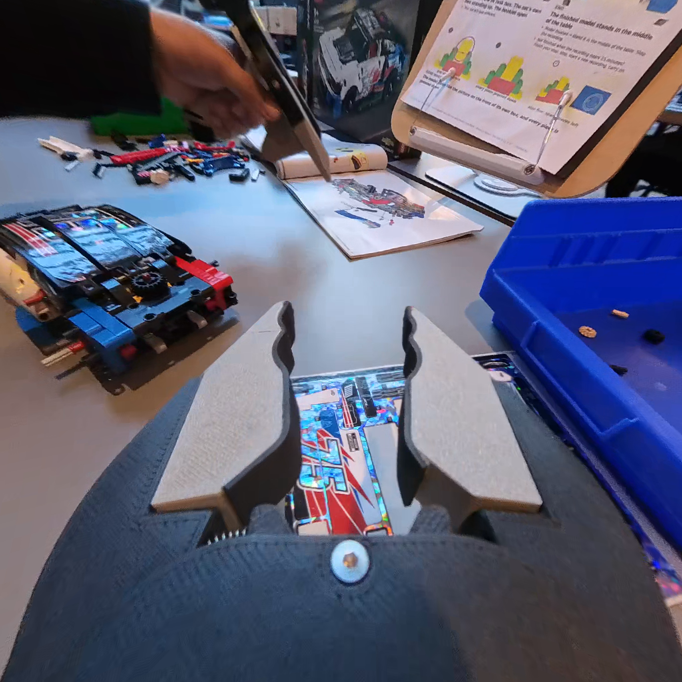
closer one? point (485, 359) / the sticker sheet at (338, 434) The sticker sheet at (338, 434) is the nearer one.
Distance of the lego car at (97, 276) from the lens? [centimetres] 20.6 centimetres or so.
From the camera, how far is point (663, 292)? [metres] I'd estimate 0.310 metres.
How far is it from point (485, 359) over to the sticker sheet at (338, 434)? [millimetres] I'd say 135 millimetres.
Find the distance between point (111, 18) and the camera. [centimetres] Depth: 26.7 centimetres.
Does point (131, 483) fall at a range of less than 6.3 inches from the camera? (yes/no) yes
